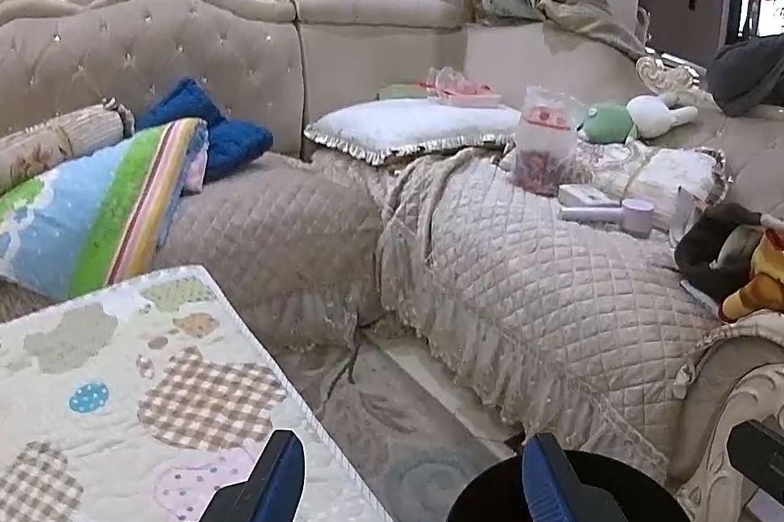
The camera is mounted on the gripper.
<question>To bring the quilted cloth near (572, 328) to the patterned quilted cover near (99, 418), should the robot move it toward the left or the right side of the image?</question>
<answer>left</answer>
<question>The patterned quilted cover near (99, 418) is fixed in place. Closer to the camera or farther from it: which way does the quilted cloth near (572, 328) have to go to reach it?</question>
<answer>closer</answer>
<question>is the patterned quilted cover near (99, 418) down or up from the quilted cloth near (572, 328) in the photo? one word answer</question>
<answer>down</answer>
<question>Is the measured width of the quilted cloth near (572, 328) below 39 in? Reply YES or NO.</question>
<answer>YES</answer>
